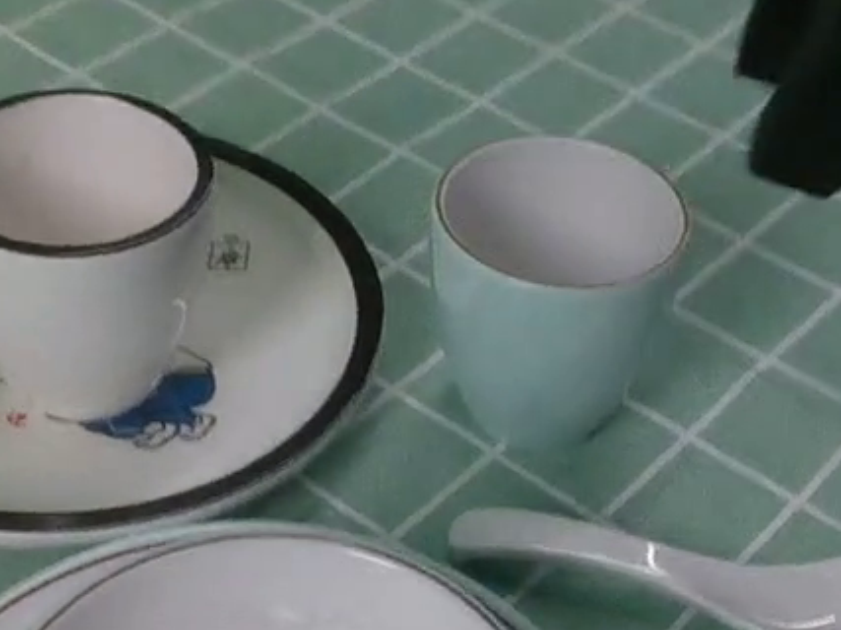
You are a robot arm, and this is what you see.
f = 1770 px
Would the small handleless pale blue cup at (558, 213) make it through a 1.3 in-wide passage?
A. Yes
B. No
B.
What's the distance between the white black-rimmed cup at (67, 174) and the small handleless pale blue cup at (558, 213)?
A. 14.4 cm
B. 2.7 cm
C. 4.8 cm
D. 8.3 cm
A.
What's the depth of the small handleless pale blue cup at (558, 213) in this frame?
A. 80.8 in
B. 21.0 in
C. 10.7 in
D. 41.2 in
B.
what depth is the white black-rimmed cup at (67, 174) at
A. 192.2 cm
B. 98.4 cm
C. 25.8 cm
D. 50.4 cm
D.
